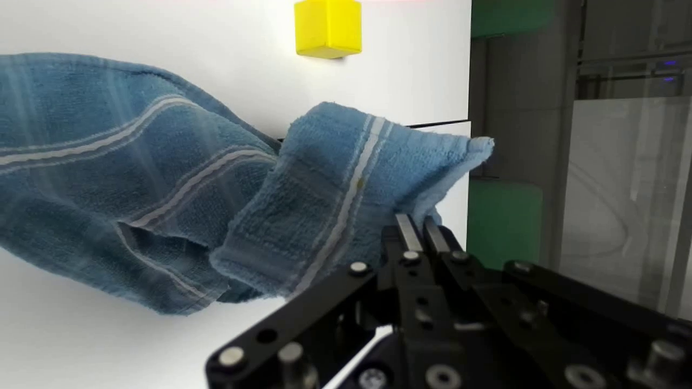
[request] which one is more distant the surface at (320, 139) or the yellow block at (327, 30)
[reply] the yellow block at (327, 30)
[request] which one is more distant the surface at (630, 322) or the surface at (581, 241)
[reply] the surface at (581, 241)
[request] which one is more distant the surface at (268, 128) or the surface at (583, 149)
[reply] the surface at (583, 149)
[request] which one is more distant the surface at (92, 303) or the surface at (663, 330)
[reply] the surface at (92, 303)
